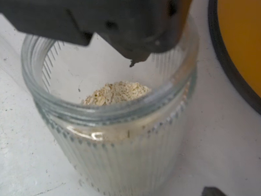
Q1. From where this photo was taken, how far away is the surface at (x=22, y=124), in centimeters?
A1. The distance between the lens and the surface at (x=22, y=124) is 20.9 cm.

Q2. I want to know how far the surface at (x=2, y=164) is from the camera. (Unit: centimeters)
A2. The camera is separated from the surface at (x=2, y=164) by 20.1 cm.

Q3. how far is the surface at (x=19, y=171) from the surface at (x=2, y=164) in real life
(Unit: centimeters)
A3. The distance from the surface at (x=2, y=164) to the surface at (x=19, y=171) is 1.9 cm.

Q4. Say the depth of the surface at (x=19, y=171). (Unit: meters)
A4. The depth of the surface at (x=19, y=171) is 0.202 m.

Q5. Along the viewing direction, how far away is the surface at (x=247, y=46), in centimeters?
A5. The surface at (x=247, y=46) lies at roughly 21.2 cm from the camera.

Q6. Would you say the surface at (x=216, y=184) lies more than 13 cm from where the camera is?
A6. Yes

